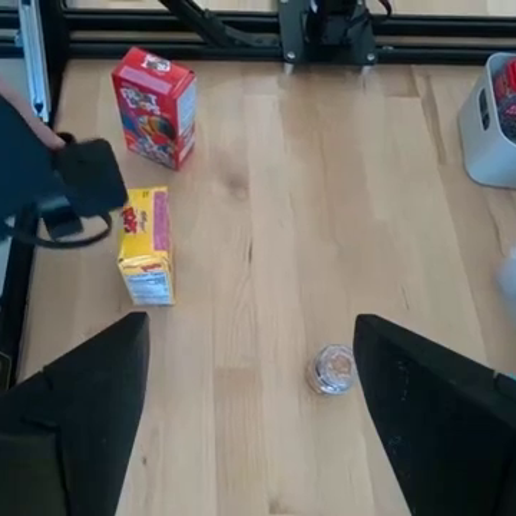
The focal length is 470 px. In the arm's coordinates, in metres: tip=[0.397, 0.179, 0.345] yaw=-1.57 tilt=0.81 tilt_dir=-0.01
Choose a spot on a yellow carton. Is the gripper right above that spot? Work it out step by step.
Yellow carton: at (146, 258)
Where the gripper would land: (222, 442)
Gap right in the picture ~ -0.063 m
Gap up in the picture ~ 0.130 m
Picture right, in the arm's axes = (cos(yaw), sin(yaw)) = (cos(-1.57), sin(-1.57)) = (0.001, -1.000)
Picture up, in the arm's axes = (-sin(yaw), cos(yaw)) = (1.000, 0.001)
Move = gap right * picture right + gap up * picture up = -0.063 * (0.001, -1.000) + 0.130 * (1.000, 0.001) = (0.130, 0.063) m
Goal = tip + move = (0.397, 0.179) + (0.130, 0.063) = (0.527, 0.242) m
Length of the move = sqrt(0.130**2 + 0.063**2) = 0.144 m
Lined up (within 0.02 m)? 0.144 >= 0.02, so no
